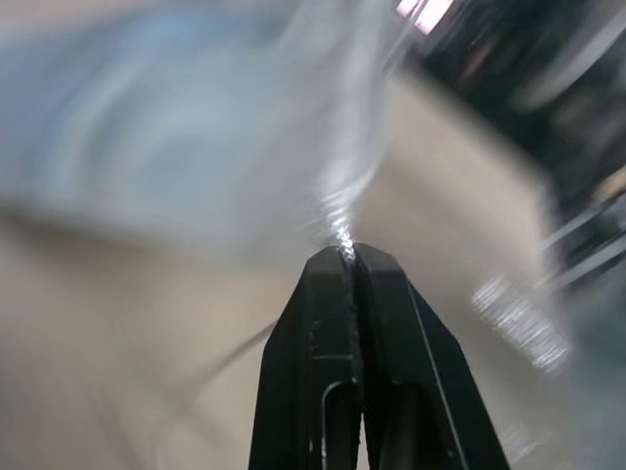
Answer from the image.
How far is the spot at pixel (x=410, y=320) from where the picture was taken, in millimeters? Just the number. 66
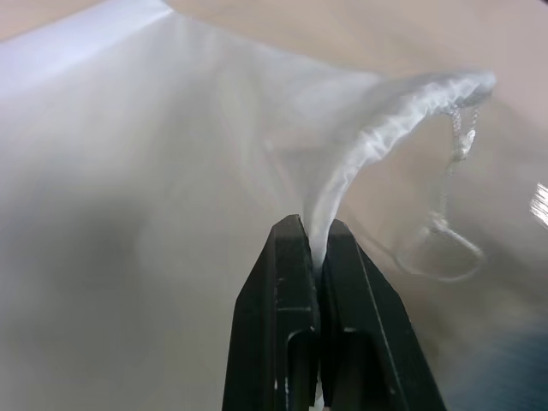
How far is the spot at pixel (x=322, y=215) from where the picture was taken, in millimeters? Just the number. 78
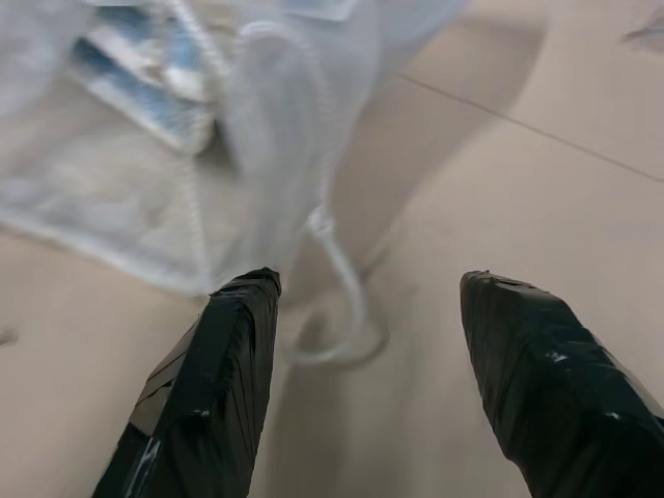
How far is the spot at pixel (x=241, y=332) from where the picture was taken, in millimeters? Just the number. 68
